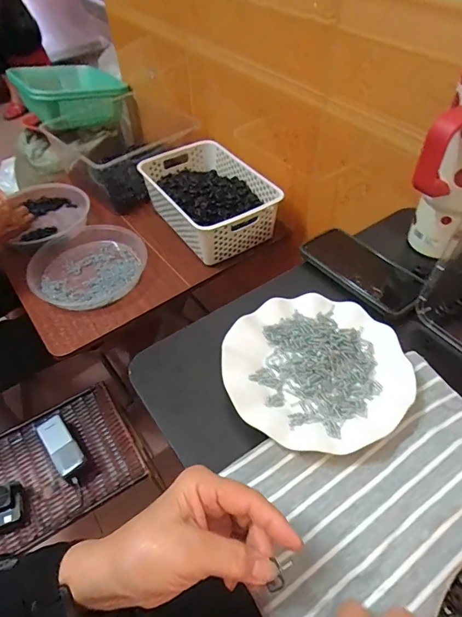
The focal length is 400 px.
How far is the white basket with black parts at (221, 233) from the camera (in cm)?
90.5
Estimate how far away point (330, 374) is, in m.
0.405
